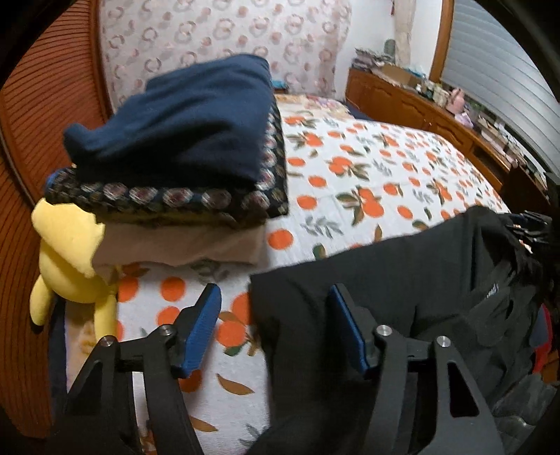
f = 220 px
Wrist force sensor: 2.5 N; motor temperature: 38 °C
Along the viewing direction, how far away is the spot at (368,333)? Answer: 0.074 m
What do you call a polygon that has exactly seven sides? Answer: A heptagon
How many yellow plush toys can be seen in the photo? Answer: Just one
The black garment at (403,287) or the spot at (316,58), which one's closer? Answer: the black garment at (403,287)
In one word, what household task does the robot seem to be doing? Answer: Folding
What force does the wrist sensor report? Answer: 2.5 N
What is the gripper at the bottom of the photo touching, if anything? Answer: It appears to be touching the black garment.
